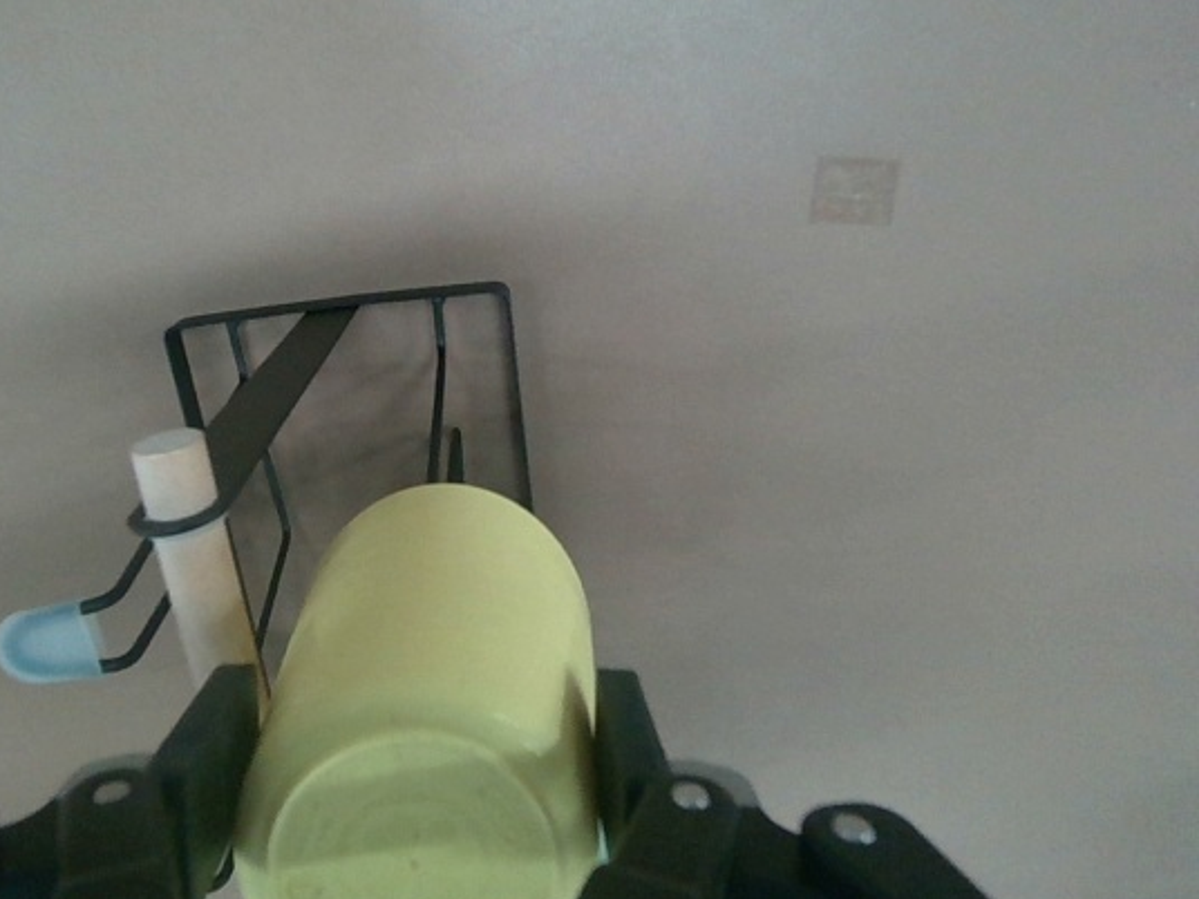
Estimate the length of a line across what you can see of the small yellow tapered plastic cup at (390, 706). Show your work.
True size ~ 5.3 cm
Opposite edges: (269, 706), (593, 706)
Size in the image = 593 - 269 = 324 px
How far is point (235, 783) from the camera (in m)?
0.14
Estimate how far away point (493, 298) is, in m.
0.33
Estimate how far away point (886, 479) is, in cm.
34.8
